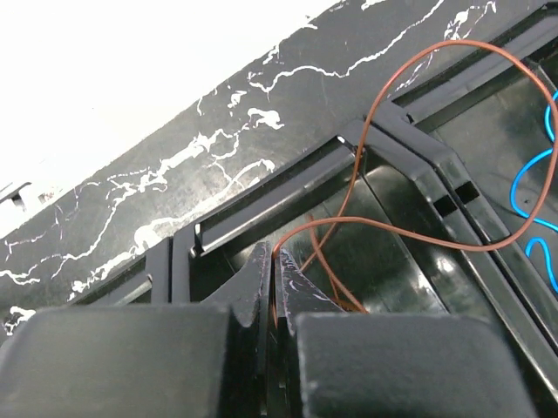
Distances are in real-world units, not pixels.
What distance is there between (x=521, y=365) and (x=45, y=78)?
324mm

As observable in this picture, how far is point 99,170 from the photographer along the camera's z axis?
0.740 feet

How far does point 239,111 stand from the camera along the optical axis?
0.711ft

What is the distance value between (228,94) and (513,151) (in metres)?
0.175

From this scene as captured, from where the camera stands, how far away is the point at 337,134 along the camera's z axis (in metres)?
0.174

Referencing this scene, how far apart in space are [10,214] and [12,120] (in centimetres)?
6.9

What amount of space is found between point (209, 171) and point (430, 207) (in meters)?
0.138

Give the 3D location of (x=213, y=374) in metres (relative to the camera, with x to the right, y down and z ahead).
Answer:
(-0.006, 0.015, 0.031)

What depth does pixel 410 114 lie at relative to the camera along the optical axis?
16.3cm

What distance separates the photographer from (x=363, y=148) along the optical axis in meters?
0.158

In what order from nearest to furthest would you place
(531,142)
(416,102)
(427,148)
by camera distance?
(427,148), (416,102), (531,142)

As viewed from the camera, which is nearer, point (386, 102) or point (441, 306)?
point (386, 102)

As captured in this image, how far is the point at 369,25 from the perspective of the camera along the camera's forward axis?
21.0 cm

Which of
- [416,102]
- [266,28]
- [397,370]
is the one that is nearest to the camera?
[397,370]

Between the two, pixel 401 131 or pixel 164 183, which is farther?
pixel 164 183

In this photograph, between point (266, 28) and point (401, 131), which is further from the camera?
point (266, 28)

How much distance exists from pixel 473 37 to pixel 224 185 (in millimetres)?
177

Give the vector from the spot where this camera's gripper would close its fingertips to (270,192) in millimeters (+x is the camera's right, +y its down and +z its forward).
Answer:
(-3, -30, 28)

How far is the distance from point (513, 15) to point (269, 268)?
8.43 inches

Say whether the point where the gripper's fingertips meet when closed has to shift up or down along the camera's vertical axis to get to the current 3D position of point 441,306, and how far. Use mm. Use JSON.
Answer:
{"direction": "down", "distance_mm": 35}

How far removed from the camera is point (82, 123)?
0.250 meters

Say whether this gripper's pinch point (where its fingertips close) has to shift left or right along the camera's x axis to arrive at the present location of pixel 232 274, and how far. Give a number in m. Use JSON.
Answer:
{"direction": "left", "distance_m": 0.027}

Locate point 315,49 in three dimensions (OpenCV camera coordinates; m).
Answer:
(0.022, -0.103, 0.213)

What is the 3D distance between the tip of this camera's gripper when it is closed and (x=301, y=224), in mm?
59

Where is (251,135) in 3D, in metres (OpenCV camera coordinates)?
(-0.018, -0.049, 0.215)

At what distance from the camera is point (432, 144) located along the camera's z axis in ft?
0.441

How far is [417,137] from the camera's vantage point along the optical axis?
0.462 feet
